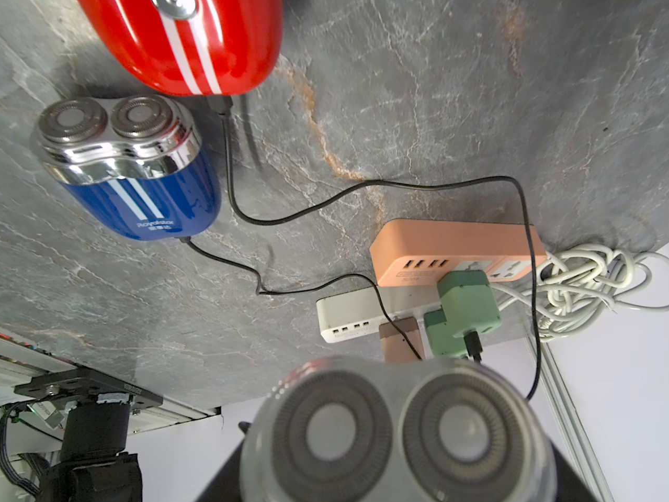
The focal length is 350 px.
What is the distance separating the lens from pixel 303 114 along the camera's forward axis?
17.6 cm

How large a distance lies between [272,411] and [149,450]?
3.011 ft

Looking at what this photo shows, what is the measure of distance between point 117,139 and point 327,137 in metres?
0.092

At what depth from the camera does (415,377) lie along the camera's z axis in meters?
0.067

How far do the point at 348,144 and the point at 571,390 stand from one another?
823 millimetres

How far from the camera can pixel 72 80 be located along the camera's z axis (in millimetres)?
151

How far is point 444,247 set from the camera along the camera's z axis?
0.883ft

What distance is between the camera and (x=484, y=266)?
0.293 metres

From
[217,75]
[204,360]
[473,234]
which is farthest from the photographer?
[204,360]

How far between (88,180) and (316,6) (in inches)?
4.30

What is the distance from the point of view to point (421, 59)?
0.156 metres

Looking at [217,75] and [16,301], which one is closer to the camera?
[217,75]

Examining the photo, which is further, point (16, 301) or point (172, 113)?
point (16, 301)

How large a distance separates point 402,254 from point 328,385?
197mm

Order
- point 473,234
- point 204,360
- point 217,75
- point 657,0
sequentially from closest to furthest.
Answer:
point 217,75 → point 657,0 → point 473,234 → point 204,360

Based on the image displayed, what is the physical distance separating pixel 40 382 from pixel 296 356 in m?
0.278

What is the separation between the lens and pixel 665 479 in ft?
1.766

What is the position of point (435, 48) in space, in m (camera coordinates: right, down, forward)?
(0.047, -0.087, 0.152)

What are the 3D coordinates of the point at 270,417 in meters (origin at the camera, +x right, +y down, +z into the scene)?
(-0.010, 0.027, 0.067)

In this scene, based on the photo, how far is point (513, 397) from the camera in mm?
63

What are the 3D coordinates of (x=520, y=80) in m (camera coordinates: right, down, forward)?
(0.100, -0.085, 0.171)

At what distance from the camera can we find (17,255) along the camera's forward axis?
242mm

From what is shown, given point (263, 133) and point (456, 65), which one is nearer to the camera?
point (456, 65)
